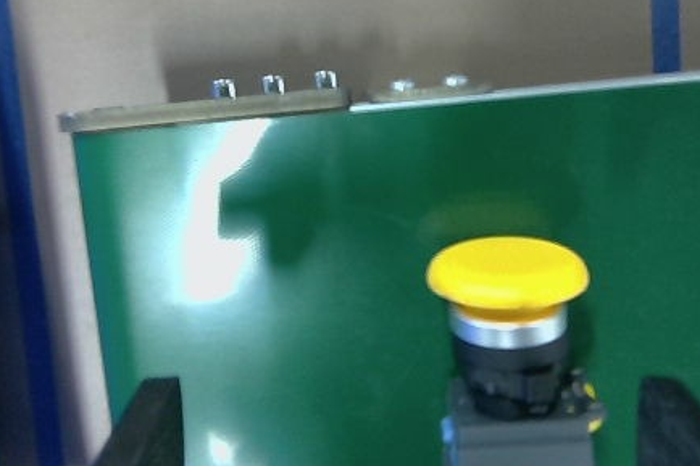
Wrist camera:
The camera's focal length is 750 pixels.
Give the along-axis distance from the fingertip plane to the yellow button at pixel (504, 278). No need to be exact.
Around 42 millimeters.
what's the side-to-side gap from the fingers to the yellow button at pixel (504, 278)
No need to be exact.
26 millimeters to the right.
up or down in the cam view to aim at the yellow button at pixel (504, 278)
Up.
